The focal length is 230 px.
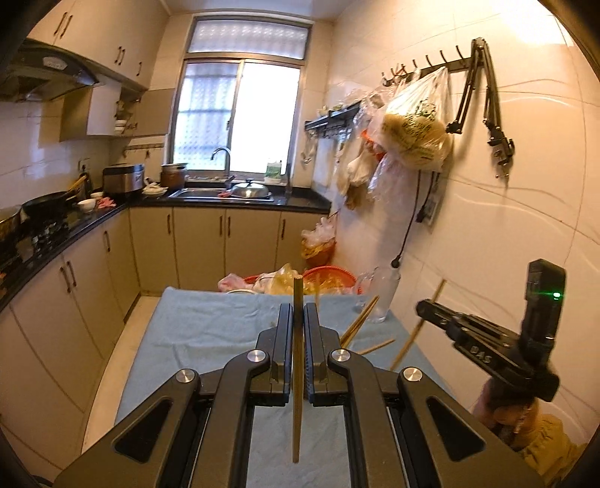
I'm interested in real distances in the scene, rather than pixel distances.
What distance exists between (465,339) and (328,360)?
0.466 ft

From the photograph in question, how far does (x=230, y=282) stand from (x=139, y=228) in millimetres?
922

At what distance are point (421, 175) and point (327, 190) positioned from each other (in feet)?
3.213

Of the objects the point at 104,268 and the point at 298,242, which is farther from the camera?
the point at 298,242

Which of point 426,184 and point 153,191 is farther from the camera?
point 153,191

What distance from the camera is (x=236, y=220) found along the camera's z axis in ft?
4.866

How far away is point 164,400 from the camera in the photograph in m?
0.051

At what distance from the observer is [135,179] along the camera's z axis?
4.115 feet

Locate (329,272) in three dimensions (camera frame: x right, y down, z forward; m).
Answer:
(0.153, 0.109, 1.134)

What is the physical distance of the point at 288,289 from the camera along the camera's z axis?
3.026 ft

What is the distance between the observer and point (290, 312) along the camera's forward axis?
0.112 meters

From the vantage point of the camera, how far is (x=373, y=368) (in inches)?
2.78

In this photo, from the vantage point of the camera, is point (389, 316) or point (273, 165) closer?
point (389, 316)

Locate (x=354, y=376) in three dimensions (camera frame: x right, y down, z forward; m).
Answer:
(0.019, 0.042, 0.067)

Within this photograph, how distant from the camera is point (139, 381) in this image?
31.9 cm

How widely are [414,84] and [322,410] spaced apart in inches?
35.25

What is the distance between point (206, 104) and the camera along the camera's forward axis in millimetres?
1676
